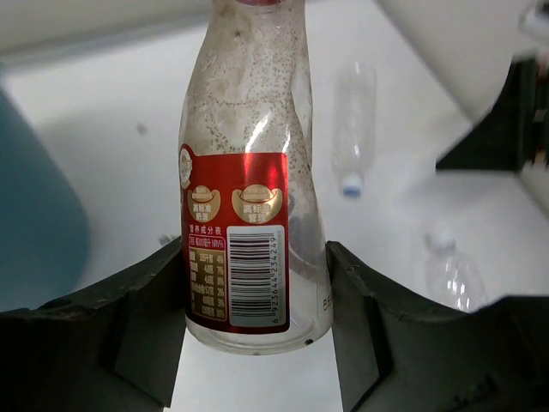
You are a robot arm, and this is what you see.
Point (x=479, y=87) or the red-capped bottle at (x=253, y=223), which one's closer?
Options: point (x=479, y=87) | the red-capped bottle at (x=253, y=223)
the red-capped bottle at (x=253, y=223)

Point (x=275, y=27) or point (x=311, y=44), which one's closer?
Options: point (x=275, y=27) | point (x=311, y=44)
point (x=275, y=27)

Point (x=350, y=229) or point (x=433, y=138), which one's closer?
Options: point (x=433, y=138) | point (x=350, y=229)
point (x=350, y=229)

